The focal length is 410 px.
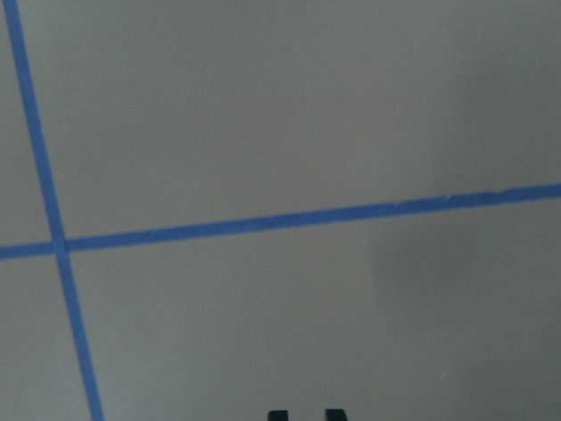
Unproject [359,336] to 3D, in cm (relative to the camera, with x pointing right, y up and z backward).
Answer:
(5.5, -8.7, -28.7)

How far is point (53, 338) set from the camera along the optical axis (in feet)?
0.988

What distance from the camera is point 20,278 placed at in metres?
0.298

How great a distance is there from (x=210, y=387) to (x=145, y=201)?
14.1cm

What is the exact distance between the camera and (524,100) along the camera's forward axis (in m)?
0.266

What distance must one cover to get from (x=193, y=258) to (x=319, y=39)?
0.554 ft

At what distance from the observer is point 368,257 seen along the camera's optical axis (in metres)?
0.281

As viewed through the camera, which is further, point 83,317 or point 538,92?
point 83,317

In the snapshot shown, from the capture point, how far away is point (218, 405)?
0.979 ft

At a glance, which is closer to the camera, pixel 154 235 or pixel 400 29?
pixel 400 29

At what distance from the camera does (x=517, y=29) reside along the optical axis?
263mm

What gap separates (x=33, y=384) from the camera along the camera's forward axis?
0.306 m

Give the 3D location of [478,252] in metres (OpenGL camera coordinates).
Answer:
(0.132, -0.028, -0.277)

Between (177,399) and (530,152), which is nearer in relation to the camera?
(530,152)

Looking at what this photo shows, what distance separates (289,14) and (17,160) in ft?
0.696

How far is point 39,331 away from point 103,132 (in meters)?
0.153

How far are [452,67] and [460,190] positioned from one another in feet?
0.261

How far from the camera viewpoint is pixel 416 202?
0.276 metres

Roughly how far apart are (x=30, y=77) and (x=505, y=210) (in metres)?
0.332

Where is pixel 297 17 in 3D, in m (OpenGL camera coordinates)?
(0.011, 0.125, -0.269)

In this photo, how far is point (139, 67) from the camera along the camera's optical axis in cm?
27.8
